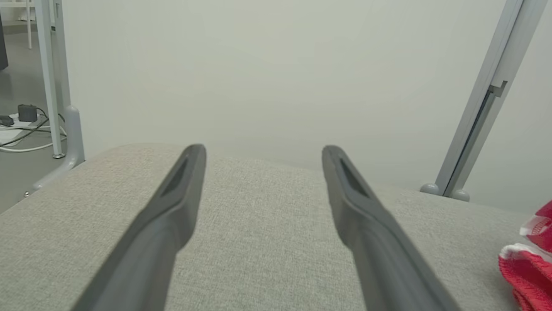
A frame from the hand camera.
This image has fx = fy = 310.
(1) Give me the range from the camera to the spot at <342, 211>. Report lengths in cm.
Solution: About 8.4 centimetres.
(2) Does the spot at <12, 290> fall at a range of less than 9.7 centimetres from the camera? True or false?
Solution: false
(3) Order the spot at <30, 226> and the spot at <483, 200> by distance to the camera: which is closest?
Solution: The nearer one is the spot at <30, 226>.
(4) From this vantage point, how far off is the spot at <77, 57>, in cm?
Solution: Roughly 78.8 centimetres.
(5) The spot at <83, 265> — depth, in cm?
Solution: Maybe 25.7 centimetres.
(6) Along the viewing direction, how far away is the spot at <87, 121>, in cm?
Solution: Looks like 87.4 centimetres.
